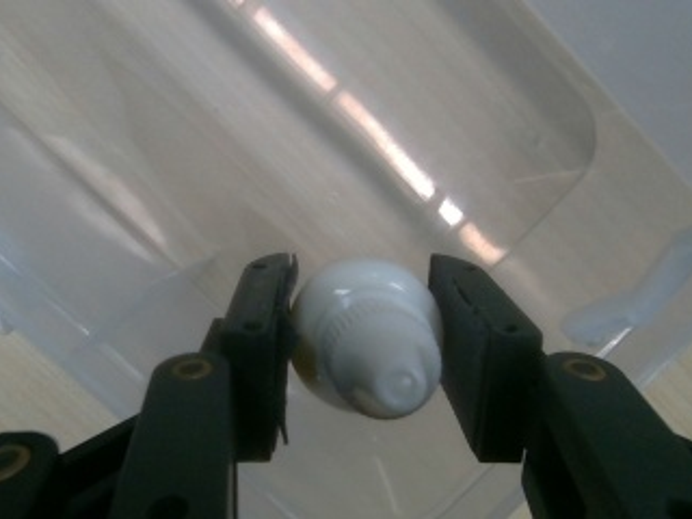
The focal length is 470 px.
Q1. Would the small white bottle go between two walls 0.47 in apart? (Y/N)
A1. N

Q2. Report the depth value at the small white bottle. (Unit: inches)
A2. Around 3.0 in

